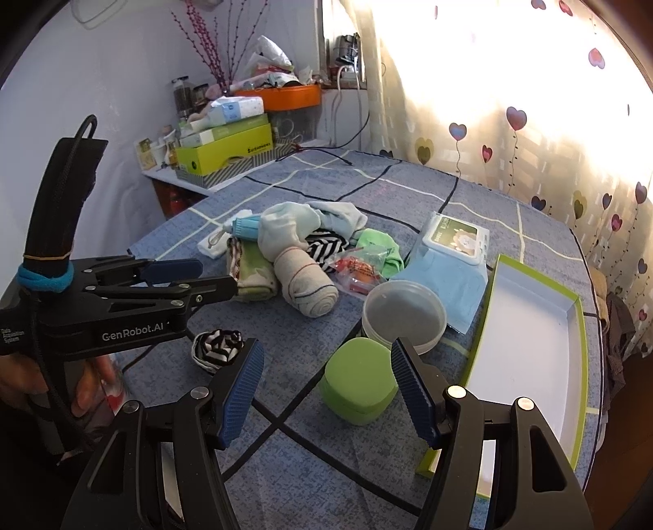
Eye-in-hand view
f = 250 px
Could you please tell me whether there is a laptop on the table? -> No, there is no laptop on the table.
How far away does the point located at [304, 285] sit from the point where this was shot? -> approx. 240 millimetres
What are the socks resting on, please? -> A table with a blue patterned cloth.
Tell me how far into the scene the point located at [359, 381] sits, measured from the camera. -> approx. 153 millimetres
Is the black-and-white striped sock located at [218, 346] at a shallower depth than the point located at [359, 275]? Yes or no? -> yes
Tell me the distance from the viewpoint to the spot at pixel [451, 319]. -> approx. 210 millimetres
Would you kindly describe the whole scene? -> A black gripper reaches over a table covered with a blue patterned cloth, where a pile of rolled socks sits near a clear round container, a green lidded one and a white tray with a green rim. A light blue face mask and a white packet lie nearby. Behind the table are a curtain printed with heart-shaped balloons and a corner cluttered with boxes and other household items.
